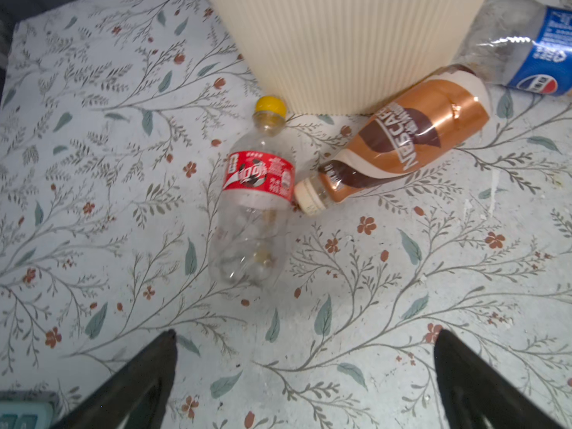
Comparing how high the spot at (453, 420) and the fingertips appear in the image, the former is lower.
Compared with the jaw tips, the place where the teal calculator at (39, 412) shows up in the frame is lower.
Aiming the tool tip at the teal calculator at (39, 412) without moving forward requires 23 centimetres to the left and 18 centimetres down.
